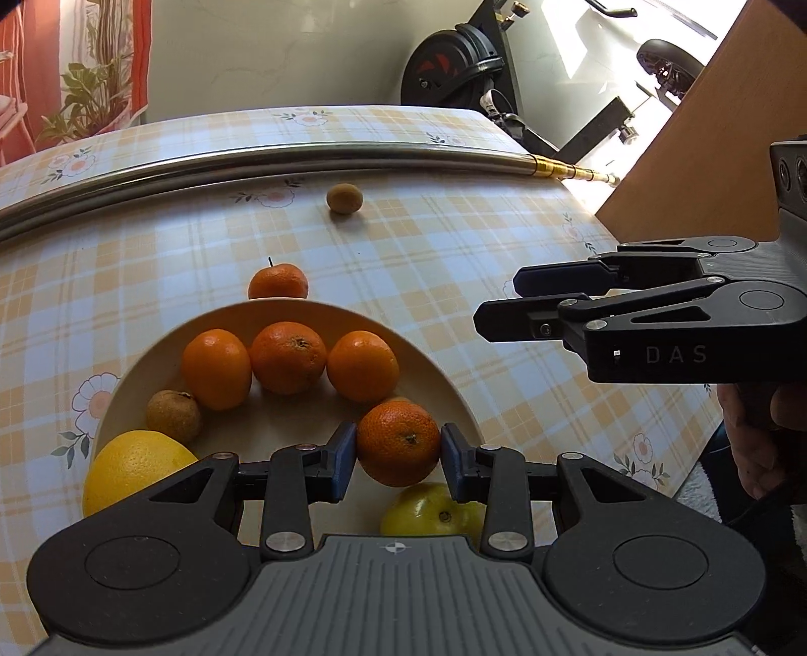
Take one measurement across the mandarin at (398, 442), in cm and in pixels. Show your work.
Actual size: about 3.6 cm
Endpoints: (398, 398), (398, 487)
Apparent size = 487 - 398 = 89 px
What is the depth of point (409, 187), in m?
0.346
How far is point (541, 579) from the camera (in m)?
0.051
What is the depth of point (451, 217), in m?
0.338
